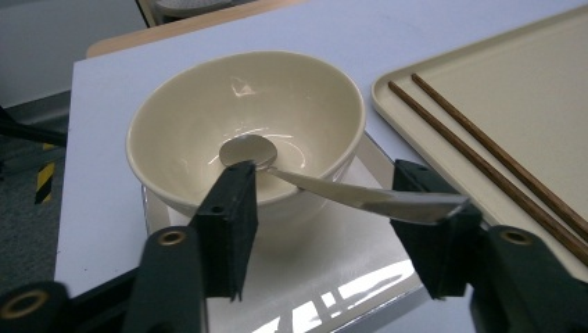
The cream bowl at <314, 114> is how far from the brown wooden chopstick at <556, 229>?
They're about 15.3 cm apart.
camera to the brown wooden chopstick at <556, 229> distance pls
I'd say 16.7 cm.
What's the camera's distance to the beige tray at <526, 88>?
Roughly 25.4 cm.
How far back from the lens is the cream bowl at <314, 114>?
About 19.6 cm from the camera.
